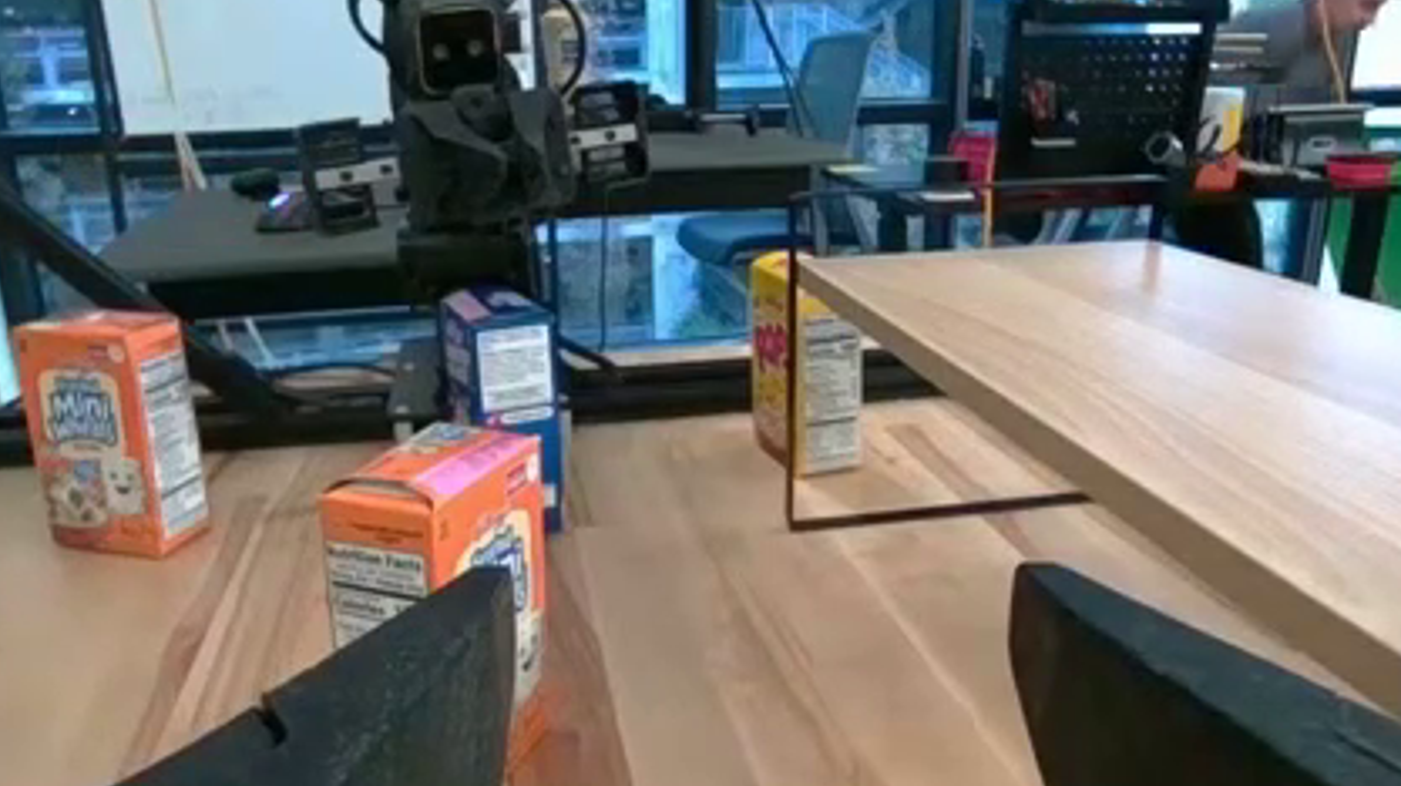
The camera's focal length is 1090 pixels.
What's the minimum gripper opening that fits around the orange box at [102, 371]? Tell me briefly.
Looks like 8.2 centimetres.

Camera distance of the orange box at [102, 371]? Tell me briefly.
Maybe 54.3 centimetres.

